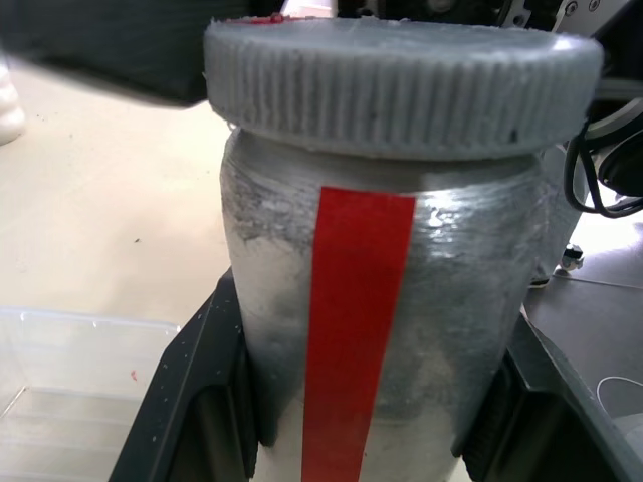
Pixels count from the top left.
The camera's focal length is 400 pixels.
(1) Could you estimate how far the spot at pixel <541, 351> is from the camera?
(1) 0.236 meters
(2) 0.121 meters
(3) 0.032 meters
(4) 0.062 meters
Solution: (4) 0.062 meters
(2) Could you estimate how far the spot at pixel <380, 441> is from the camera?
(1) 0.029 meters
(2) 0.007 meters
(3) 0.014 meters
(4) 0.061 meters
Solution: (4) 0.061 meters
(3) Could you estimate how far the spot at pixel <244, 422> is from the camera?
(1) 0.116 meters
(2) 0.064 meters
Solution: (2) 0.064 meters
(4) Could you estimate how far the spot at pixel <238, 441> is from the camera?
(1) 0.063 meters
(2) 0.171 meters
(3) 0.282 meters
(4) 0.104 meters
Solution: (1) 0.063 meters
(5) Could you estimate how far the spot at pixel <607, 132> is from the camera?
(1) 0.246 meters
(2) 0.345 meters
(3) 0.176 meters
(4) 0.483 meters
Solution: (1) 0.246 meters
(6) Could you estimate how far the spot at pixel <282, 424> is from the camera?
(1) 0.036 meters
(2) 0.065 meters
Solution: (2) 0.065 meters
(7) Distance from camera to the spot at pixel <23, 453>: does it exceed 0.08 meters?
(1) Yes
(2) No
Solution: (1) Yes
